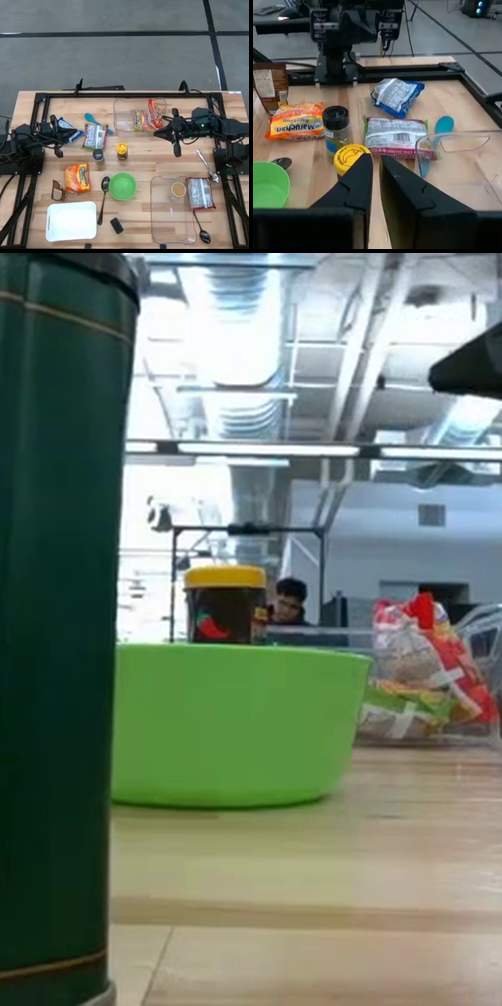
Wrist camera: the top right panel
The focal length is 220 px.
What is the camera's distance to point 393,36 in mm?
476

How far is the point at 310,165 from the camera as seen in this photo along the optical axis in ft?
1.35

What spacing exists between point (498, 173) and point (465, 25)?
4.71 metres

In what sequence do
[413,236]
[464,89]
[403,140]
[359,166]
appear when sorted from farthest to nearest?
[464,89] → [403,140] → [359,166] → [413,236]

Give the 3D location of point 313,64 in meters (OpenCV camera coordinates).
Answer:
(-0.222, -0.209, 0.761)

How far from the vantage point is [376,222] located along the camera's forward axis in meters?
0.33

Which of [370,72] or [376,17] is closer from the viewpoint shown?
[376,17]

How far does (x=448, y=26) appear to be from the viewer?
14.427ft

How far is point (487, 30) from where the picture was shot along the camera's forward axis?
422.9 cm

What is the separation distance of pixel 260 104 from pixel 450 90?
0.52 meters

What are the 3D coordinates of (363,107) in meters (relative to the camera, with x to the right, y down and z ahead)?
(-0.037, -0.042, 0.565)

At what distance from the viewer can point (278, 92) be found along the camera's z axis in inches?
19.87

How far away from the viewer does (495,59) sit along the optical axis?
3.22m

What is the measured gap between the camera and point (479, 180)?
406mm

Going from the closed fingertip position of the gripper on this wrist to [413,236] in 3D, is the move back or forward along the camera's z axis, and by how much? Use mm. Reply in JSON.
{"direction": "back", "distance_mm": 47}

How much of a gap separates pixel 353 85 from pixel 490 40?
154.26 inches

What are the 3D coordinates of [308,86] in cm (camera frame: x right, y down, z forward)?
(-20.0, -10.9, 63.8)

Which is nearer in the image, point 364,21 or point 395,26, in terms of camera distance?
point 364,21

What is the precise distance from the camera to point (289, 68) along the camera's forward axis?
28.78 inches

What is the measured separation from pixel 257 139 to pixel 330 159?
17.7 centimetres

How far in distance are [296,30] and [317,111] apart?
717 mm

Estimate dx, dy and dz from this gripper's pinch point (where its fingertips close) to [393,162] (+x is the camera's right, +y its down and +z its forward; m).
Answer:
(0.007, -0.003, -0.014)

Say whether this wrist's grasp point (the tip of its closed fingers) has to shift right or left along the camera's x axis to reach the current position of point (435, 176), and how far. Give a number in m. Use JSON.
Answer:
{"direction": "right", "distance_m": 0.102}

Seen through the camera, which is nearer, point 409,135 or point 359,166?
point 359,166

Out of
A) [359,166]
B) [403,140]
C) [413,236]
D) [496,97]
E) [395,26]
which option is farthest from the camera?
[496,97]

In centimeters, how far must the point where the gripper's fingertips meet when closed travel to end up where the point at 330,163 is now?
32.5

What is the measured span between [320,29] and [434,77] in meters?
0.39
